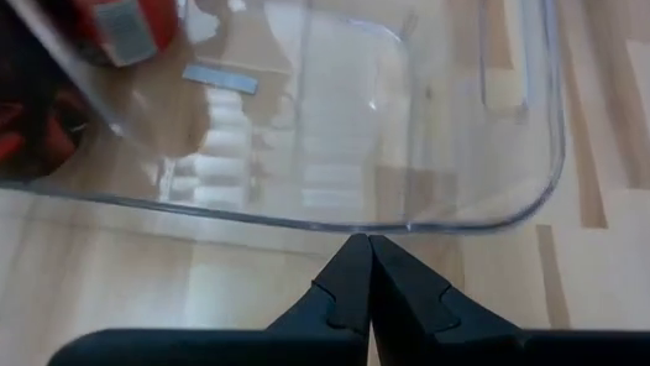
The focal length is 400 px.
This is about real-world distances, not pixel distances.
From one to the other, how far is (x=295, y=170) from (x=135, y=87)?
98 millimetres

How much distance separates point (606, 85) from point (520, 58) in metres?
0.060

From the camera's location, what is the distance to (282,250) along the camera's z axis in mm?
197

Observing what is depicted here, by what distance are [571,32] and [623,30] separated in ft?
0.139

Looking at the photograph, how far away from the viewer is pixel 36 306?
17.5 centimetres

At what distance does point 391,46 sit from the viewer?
0.807 feet

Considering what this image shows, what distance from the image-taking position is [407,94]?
23.6 cm

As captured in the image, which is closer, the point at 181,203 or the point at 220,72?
the point at 181,203

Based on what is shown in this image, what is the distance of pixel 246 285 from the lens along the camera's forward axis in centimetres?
19.0

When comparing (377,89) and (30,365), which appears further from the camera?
(377,89)

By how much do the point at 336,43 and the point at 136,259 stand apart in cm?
16.2

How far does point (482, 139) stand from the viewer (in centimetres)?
23.3

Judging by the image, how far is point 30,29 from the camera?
0.156m

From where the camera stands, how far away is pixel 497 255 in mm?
211

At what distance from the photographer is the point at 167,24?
0.207 meters

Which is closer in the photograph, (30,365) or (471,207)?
(30,365)

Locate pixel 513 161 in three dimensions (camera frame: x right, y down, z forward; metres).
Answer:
(0.110, -0.013, 0.231)

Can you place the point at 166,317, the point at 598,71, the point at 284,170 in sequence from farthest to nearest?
the point at 598,71, the point at 284,170, the point at 166,317

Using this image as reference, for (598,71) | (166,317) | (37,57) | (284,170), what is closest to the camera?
(37,57)

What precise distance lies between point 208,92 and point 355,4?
11.0cm

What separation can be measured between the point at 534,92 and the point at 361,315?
0.780ft

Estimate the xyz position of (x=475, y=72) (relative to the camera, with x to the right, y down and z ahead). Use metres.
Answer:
(0.094, -0.069, 0.248)

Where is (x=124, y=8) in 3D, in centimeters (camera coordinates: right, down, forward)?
(-9.0, -7.8, 17.8)
